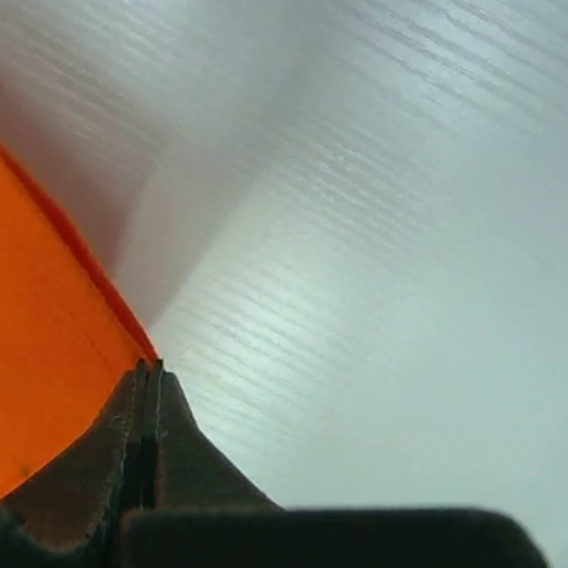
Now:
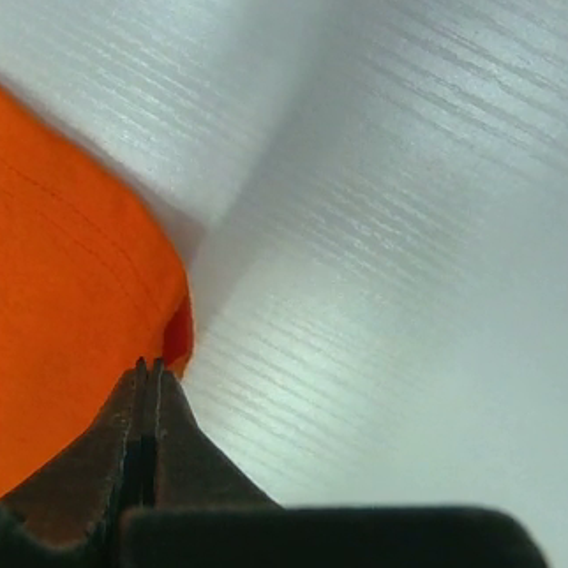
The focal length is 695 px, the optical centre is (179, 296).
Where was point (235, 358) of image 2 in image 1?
[216, 295]
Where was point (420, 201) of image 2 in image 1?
[391, 142]
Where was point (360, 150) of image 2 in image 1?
[335, 94]
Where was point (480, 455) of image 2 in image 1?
[442, 377]
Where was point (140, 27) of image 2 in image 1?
out of view
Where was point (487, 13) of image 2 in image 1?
out of view
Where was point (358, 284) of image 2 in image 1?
[332, 222]
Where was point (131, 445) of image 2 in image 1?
on the gripper
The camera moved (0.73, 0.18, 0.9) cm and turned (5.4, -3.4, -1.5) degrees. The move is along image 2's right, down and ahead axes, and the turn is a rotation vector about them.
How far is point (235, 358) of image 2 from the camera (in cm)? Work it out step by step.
Match in image 1: (216, 295)
Lens distortion: small
Without the rotation = (216, 295) rotated by (-5.4, 3.4, 1.5) degrees = (257, 362)
Parallax in x = 257 - 235 = 22 px
Pixels from centre = 257 - 179 = 78 px
Depth = (focal length * move right - pixels from centre * move ahead) / parallax = (695 * 0.73 - 78 * 0.9) / 22 = (507.35 - 70.2) / 22 = 437.15 / 22 = 19.9 cm
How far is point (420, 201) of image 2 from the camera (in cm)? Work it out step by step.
Match in image 1: (391, 142)
Lens distortion: small
Without the rotation = (391, 142) rotated by (-5.4, 3.4, 1.5) degrees = (436, 213)
Parallax in x = 436 - 420 = 16 px
Pixels from centre = 436 - 179 = 257 px
Depth = (focal length * move right - pixels from centre * move ahead) / parallax = (695 * 0.73 - 257 * 0.9) / 16 = (507.35 - 231.3) / 16 = 276.05 / 16 = 17.3 cm
